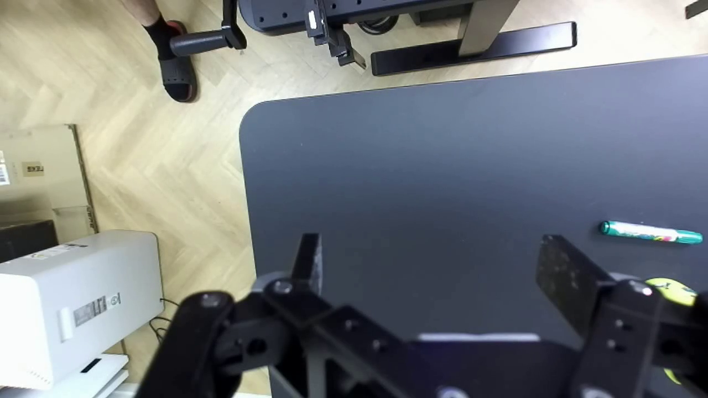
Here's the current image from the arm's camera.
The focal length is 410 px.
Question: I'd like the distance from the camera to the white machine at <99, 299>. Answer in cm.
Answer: roughly 129.1cm

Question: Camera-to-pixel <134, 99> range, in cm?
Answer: roughly 148.2cm

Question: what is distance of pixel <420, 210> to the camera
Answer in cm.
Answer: roughly 61.5cm

